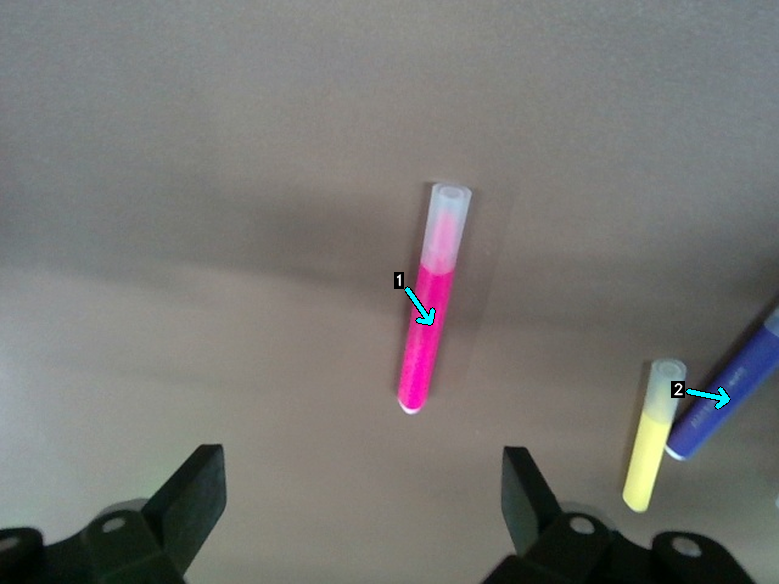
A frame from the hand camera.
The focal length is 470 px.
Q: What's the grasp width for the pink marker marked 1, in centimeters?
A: about 1.6 cm
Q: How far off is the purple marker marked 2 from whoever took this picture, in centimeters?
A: about 23.7 cm
